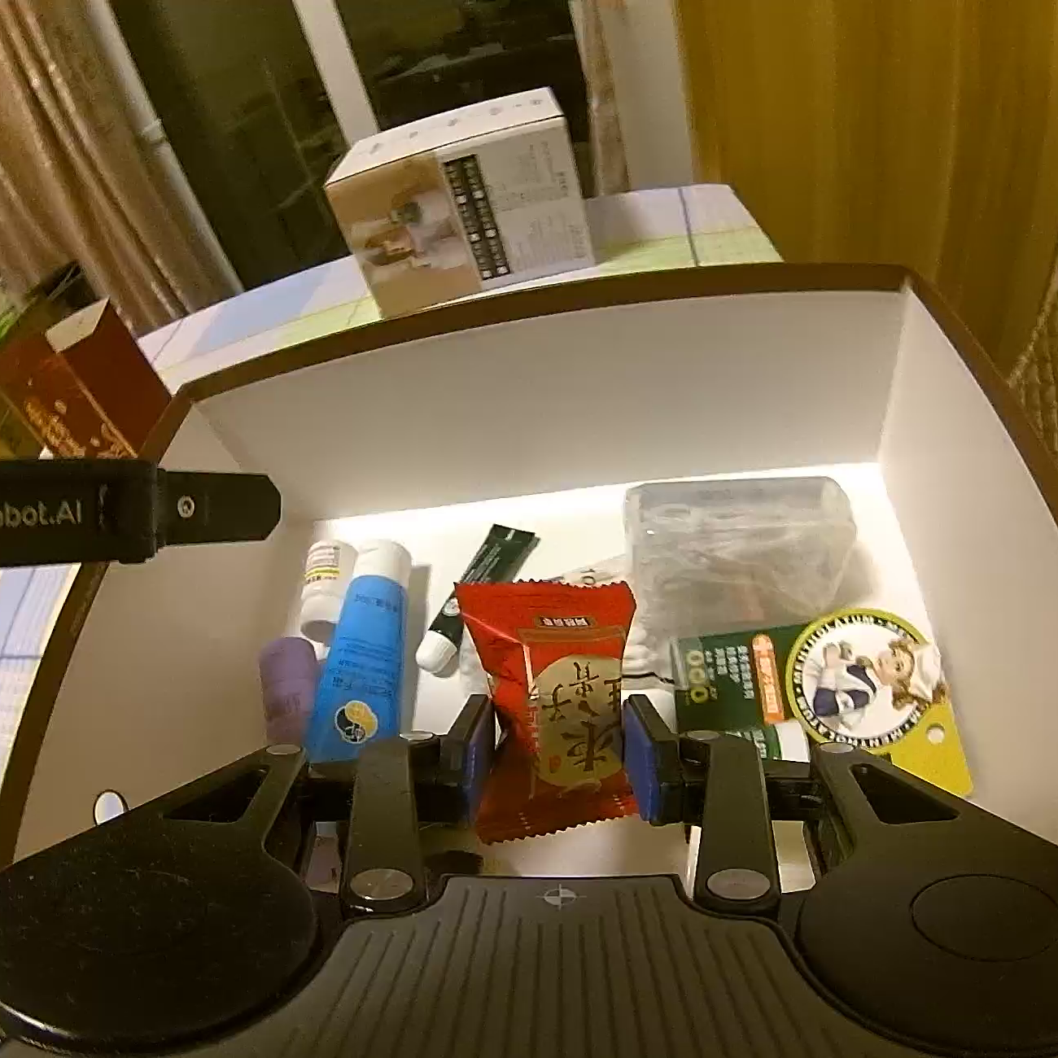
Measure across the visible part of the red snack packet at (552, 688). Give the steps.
Real size ≈ 5.6 cm
Edge pixels: (543, 582), (564, 827)
Size in the image = √((564 - 543)² + (827 - 582)²) = 246 px
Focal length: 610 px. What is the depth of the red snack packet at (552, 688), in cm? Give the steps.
Depth = focal length · real size / size in the image = 610 · 5.6 / 246 = 13.9 cm
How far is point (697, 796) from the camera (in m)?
0.09
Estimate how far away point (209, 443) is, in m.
0.28
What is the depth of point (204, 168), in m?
1.32
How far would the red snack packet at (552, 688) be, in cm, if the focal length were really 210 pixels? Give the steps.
Depth = focal length · real size / size in the image = 210 · 5.6 / 246 = 4.8 cm
